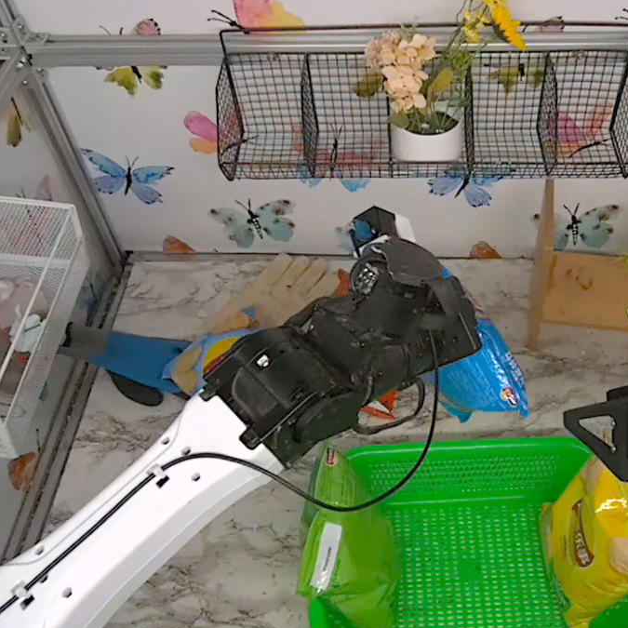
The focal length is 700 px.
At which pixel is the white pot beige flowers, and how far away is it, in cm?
(420, 130), 93.3 cm
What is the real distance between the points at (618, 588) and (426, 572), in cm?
24.6
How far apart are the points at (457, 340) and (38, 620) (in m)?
0.344
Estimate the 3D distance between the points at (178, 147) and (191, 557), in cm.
61.7
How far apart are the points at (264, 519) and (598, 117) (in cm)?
73.5
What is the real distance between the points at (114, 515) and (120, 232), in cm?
92.0
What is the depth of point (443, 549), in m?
0.900
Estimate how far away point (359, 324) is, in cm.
48.7
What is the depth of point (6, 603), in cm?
40.1
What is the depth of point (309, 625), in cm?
76.4
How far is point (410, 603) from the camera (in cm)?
85.9
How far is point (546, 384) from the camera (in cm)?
108.8
